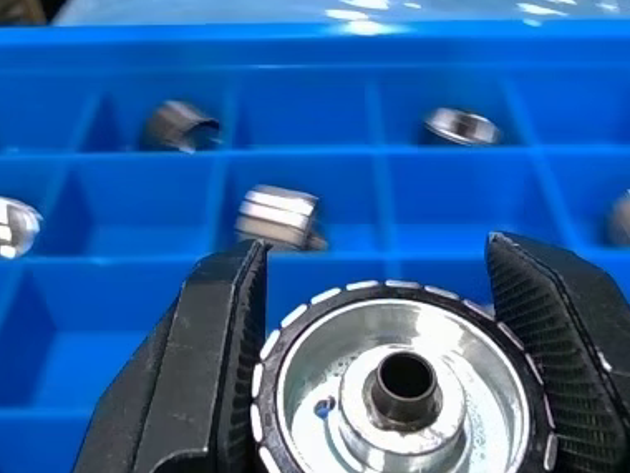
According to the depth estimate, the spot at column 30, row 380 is 6.8 inches from the camera.
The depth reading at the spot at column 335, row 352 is 3.3 inches.
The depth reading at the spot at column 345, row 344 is 3.3 inches.
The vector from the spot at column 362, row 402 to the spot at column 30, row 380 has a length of 5.1 inches.
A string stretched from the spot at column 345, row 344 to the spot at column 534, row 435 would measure 1.0 inches.
